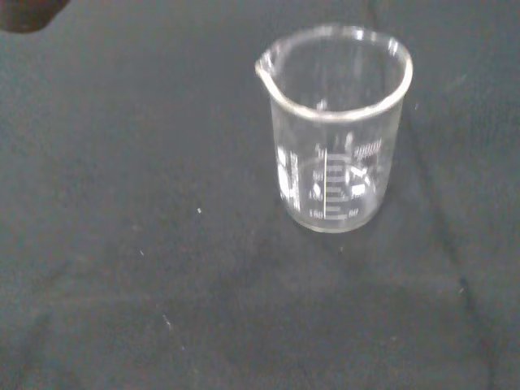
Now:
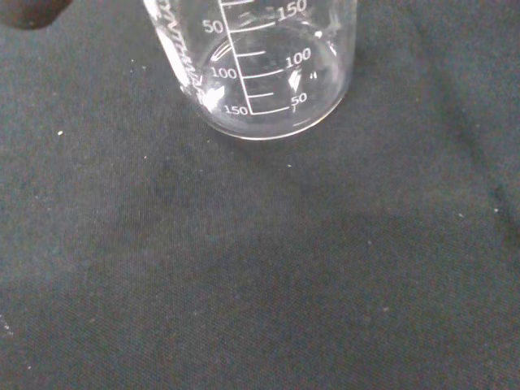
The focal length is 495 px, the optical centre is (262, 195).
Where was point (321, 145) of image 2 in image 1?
[361, 239]
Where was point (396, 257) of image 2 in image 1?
[402, 310]
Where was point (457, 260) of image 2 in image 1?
[437, 316]
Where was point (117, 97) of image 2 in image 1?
[235, 193]
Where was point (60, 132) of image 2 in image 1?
[199, 209]
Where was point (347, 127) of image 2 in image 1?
[377, 230]
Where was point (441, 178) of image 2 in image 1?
[431, 268]
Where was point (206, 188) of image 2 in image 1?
[290, 255]
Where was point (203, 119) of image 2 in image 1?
[289, 214]
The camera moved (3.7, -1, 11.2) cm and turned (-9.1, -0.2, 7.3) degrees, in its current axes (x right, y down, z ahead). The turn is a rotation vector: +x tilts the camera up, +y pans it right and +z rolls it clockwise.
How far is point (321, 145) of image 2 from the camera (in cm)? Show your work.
Same point in image 1: (361, 239)
Lens distortion: small
Without the rotation = (361, 239) rotated by (9.1, 0.2, -7.3) degrees = (363, 147)
Shift in x = 363 - 321 = 42 px
Pixels from centre = 363 - 262 = 101 px
Depth = (focal length * move right - pixels from centre * move ahead) / shift = (495 * 3.7 - 101 * 11.2) / 42 = (1831.5 - 1131.2) / 42 = 700.3 / 42 = 16.7 cm
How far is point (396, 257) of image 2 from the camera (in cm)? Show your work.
Same point in image 1: (402, 310)
Lens distortion: small
Without the rotation = (402, 310) rotated by (9.1, 0.2, -7.3) degrees = (409, 211)
Shift in y = 211 - 257 = -46 px
Pixels from centre = 211 - 195 = 16 px
Depth = (focal length * move down - pixels from centre * move ahead) / shift = (495 * (-1) - 16 * 11.2) / (-46) = (-495 - 179.2) / (-46) = -674.2 / (-46) = 14.7 cm
